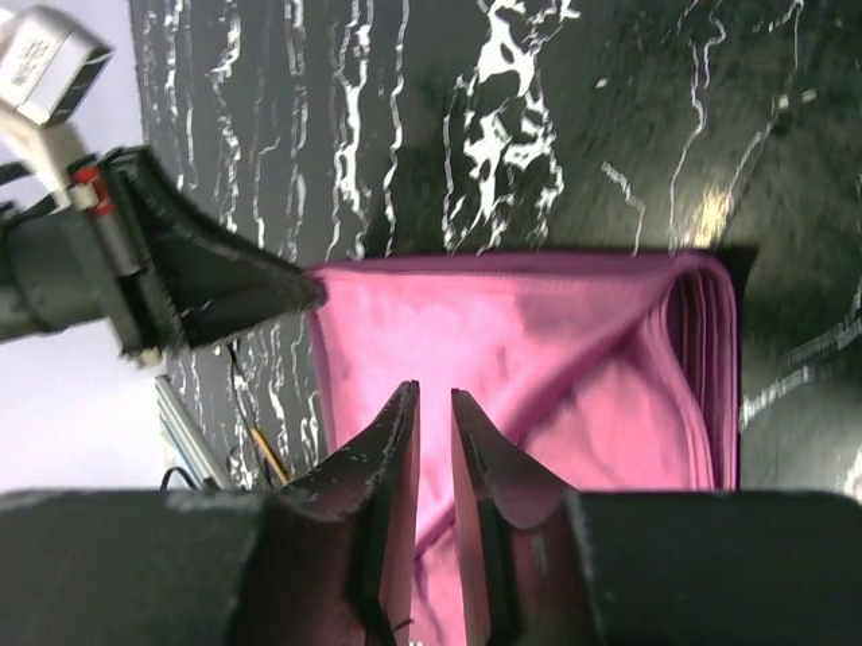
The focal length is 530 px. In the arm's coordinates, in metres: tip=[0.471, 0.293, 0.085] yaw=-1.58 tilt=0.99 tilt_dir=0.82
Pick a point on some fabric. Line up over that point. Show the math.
Fabric: pixel (597, 357)
Spot straight below the gripper: (565, 350)
Offset right in the image ≈ 0.011 m
Offset up in the image ≈ -0.001 m
Image right, in the arm's axes = (cos(yaw), sin(yaw)) = (cos(-1.58), sin(-1.58)) = (-0.009, -1.000)
Image up, in the arm's axes = (-sin(yaw), cos(yaw)) = (1.000, -0.009)
Move = offset right · image right + offset up · image up = 0.011 · (-0.009, -1.000) + (-0.001) · (1.000, -0.009) = (-0.001, -0.011) m
Goal = tip + move = (0.471, 0.293) + (-0.001, -0.011) = (0.470, 0.282) m
Distance to move = √((-0.001)² + (-0.011)²) = 0.011 m
Lined up already (within 0.02 m)? 0.011 < 0.02, so yes
